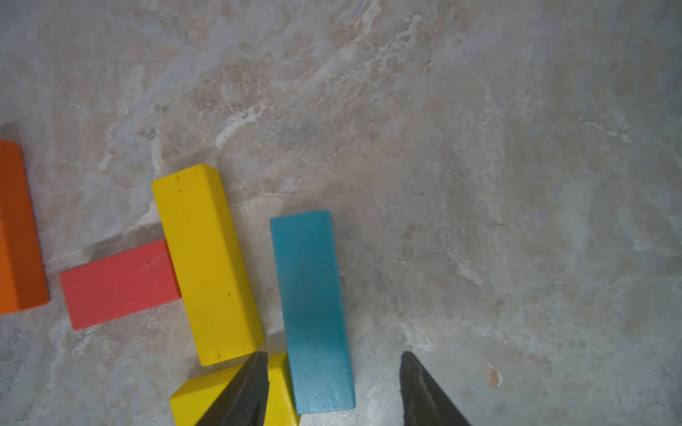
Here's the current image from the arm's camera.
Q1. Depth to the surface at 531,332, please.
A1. Approx. 0.123 metres.

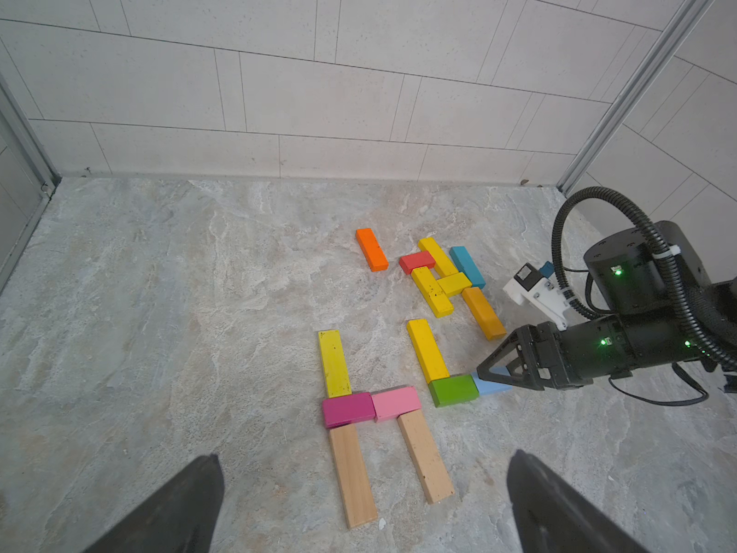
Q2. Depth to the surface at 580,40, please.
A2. Approx. 0.614 metres.

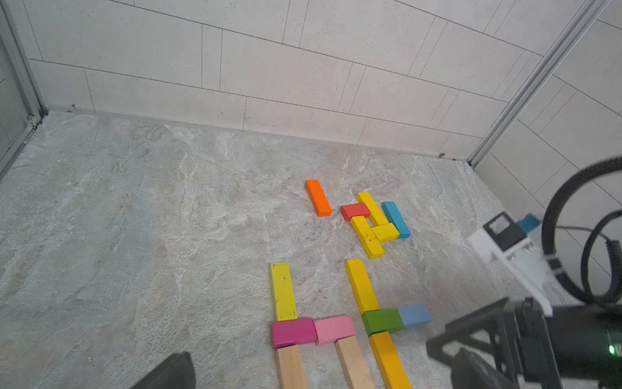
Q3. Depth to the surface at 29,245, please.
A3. Approx. 0.371 metres.

